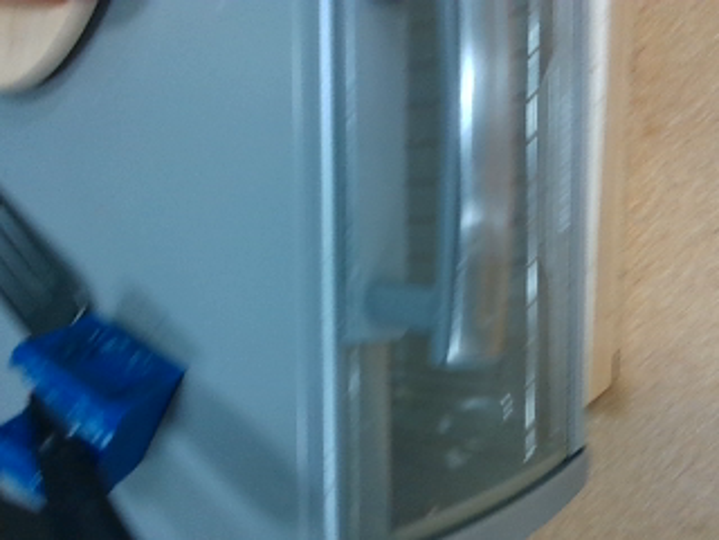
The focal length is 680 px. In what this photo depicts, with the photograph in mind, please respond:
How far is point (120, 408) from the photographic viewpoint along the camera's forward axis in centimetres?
20.8

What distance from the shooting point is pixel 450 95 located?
0.571 ft

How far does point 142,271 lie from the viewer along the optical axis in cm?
25.1

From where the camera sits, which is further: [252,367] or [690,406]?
[690,406]

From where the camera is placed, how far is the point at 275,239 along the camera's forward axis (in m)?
0.219

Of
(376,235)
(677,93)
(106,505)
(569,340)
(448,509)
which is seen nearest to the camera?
(106,505)

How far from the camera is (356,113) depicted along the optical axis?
20.9 cm

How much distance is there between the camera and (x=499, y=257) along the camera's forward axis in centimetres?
18.3

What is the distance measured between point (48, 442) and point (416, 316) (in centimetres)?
11.6

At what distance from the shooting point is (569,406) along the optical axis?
34.2 cm

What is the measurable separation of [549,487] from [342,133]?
189 millimetres

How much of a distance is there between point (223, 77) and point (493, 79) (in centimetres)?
9.5

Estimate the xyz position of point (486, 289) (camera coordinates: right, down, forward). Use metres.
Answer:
(0.030, 0.005, 0.181)

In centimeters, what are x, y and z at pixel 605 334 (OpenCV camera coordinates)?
(12.9, 3.6, 38.0)

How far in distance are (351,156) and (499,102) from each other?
5.2 cm

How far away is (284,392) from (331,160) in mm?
76

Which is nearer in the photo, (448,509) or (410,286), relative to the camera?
(410,286)

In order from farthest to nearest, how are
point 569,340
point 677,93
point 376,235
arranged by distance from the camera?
point 677,93, point 569,340, point 376,235

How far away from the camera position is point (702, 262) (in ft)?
1.249

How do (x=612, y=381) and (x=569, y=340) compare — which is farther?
(x=612, y=381)

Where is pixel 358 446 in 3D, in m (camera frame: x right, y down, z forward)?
(-0.004, 0.058, 0.224)

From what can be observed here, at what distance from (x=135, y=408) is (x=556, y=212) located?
0.693 ft

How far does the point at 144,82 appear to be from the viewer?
245 millimetres
